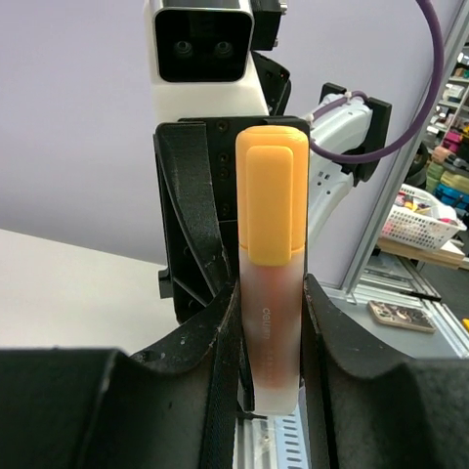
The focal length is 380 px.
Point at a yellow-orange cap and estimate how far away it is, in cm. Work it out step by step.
Location: (272, 151)
Opposite edges: (237, 196), (307, 196)
Apparent size = 307 - 237 = 70 px
Real size ≈ 2.3 cm
Depth = focal length * real size / apparent size = 380 * 2.3 / 70 = 12.5 cm
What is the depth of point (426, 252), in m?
1.105
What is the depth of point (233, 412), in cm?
9.9
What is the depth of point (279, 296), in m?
0.137
